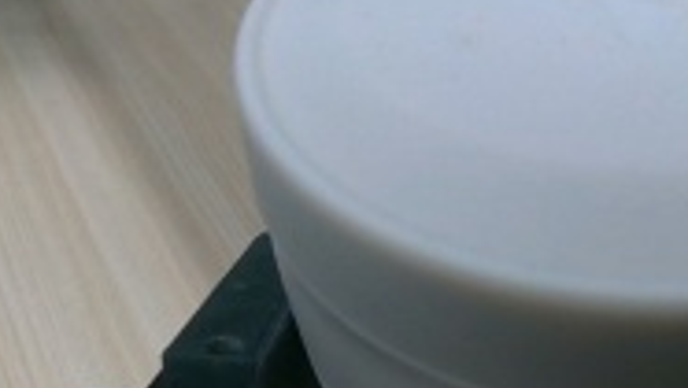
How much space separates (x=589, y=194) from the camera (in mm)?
51

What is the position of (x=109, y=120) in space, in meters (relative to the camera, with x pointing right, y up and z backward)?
(-0.085, 0.027, -0.320)

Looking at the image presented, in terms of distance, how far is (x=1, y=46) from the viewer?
1.222 ft

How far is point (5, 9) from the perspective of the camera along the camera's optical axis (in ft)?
1.295

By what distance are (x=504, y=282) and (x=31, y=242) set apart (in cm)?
25.9

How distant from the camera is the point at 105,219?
284 mm

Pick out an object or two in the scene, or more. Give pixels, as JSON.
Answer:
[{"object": "white cap", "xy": [634, 123]}]

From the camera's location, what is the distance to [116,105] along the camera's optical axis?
12.85 inches

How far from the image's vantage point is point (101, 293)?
26.1cm

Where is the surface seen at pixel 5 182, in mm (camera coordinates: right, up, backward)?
(-116, 4, -307)

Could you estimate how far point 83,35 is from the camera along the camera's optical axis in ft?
1.208

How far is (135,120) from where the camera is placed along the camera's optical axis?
0.318 meters
